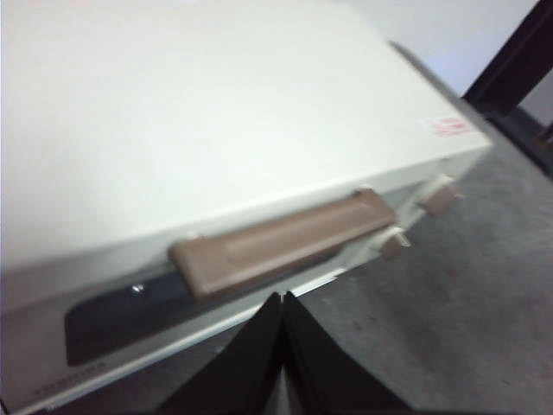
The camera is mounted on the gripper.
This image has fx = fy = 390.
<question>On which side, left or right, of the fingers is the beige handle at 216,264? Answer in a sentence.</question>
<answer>Relative to my fingers, the beige handle at 216,264 is on my left.</answer>
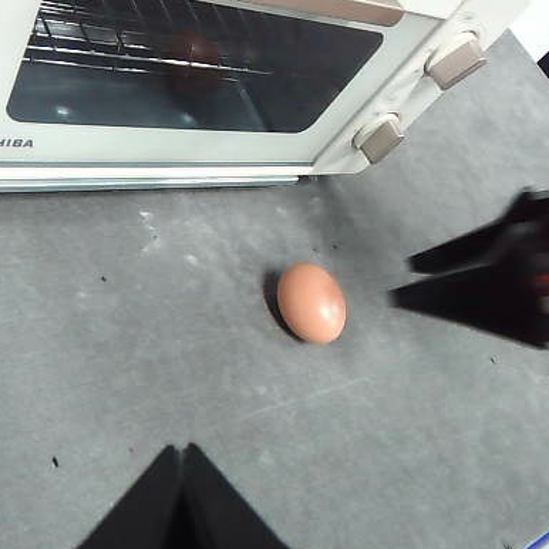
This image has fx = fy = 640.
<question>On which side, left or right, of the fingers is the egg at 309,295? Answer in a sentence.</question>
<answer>Relative to my fingers, the egg at 309,295 is on my right.</answer>
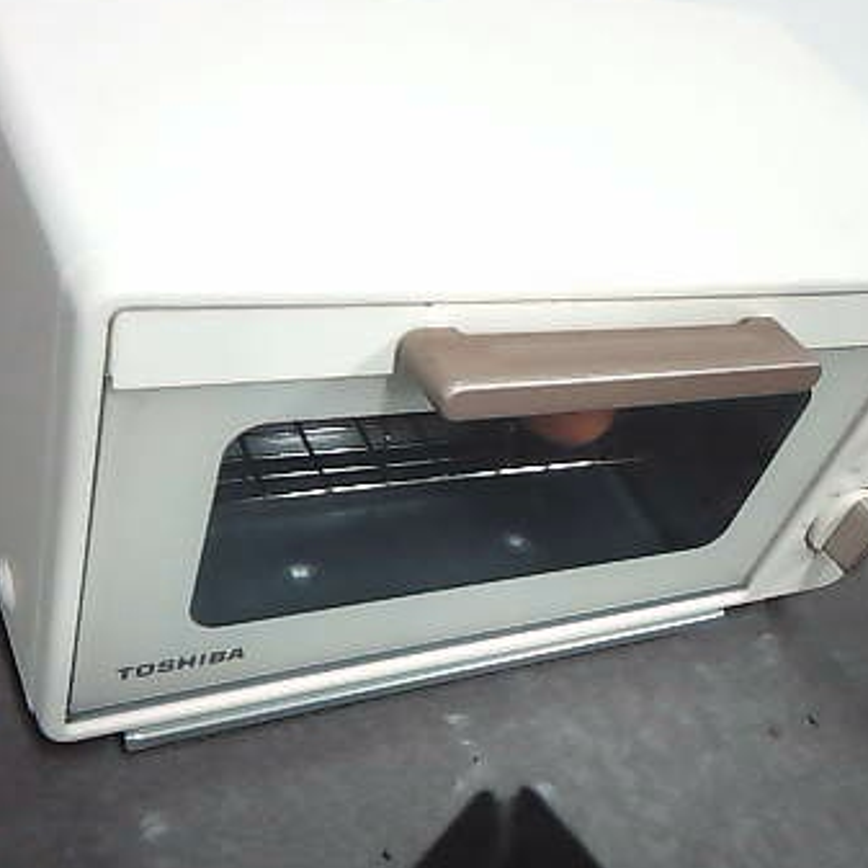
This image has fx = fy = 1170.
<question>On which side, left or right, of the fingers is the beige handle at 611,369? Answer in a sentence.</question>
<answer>Relative to my fingers, the beige handle at 611,369 is on my right.</answer>
